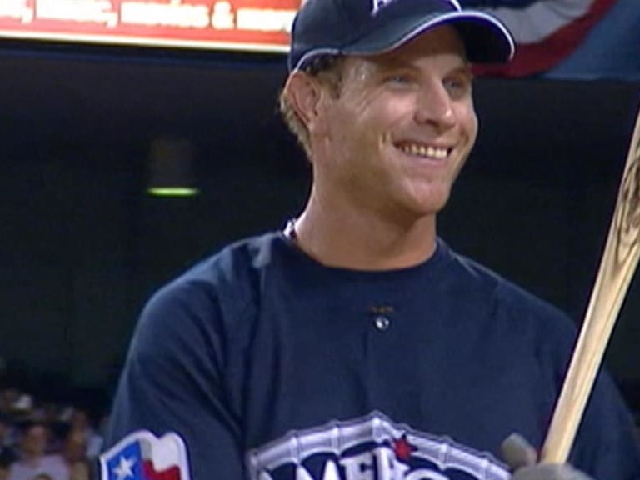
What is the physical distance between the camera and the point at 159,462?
4.81 meters

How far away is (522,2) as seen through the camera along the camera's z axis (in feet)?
63.1

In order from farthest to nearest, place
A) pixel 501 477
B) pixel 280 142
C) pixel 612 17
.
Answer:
1. pixel 280 142
2. pixel 612 17
3. pixel 501 477

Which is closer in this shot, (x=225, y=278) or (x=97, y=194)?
(x=225, y=278)

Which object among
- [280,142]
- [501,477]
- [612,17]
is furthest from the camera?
[280,142]

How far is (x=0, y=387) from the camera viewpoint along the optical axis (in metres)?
24.2

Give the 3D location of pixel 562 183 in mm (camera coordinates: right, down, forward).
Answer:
(1838, -426, 30434)

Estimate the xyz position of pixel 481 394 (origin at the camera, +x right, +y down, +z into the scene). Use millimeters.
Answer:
(196, 188, 4894)

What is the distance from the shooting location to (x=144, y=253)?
31.0 m

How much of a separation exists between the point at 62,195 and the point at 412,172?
84.1ft

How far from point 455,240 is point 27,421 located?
1086cm

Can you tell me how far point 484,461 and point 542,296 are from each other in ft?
84.7

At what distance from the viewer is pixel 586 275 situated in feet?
101

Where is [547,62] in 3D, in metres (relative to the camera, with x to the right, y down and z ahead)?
(1.13, -0.88, 19.86)

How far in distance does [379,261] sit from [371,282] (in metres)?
0.03

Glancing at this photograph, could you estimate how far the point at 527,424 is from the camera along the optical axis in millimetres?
4890

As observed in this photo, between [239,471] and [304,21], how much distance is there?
2.12 feet

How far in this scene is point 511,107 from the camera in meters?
23.9

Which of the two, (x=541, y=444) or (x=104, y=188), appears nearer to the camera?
(x=541, y=444)

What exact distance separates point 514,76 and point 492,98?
320 cm

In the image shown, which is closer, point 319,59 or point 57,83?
point 319,59

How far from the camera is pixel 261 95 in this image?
916 inches

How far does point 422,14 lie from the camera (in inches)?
192
